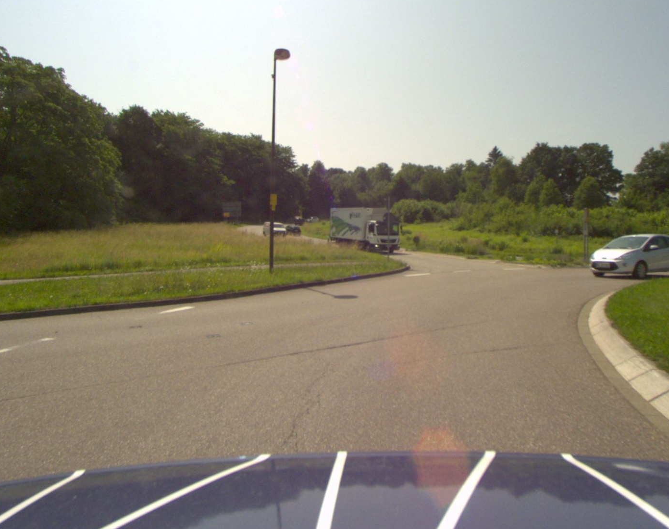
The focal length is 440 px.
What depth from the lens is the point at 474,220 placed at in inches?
2258

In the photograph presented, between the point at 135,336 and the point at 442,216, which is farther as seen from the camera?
the point at 442,216

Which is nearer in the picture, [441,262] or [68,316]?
[68,316]

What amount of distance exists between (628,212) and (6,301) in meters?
55.2

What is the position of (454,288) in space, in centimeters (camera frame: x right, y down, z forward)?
(357, 69, 1295)

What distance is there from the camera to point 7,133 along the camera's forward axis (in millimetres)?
49703

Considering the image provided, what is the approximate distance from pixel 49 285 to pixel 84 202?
151 ft

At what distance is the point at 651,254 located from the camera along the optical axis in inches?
562

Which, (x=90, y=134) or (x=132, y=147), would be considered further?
(x=132, y=147)

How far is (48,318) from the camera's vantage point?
346 inches

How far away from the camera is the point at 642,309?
7.69m

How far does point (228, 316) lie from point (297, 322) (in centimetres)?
165

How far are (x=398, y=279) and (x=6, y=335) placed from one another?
11815mm

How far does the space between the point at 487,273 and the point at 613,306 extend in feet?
32.7

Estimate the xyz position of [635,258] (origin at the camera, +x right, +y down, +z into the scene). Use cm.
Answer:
(1010, -22, 1444)

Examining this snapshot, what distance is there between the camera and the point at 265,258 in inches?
942

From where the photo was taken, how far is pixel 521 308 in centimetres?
918

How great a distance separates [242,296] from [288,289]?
1686mm

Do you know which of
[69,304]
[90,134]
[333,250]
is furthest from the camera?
[90,134]

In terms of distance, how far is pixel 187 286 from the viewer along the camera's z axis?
38.6ft

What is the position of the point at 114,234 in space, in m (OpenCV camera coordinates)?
(-19.76, -2.80, 39.77)

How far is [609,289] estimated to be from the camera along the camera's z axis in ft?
39.2

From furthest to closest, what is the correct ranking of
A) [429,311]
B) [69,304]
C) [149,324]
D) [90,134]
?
[90,134], [69,304], [429,311], [149,324]
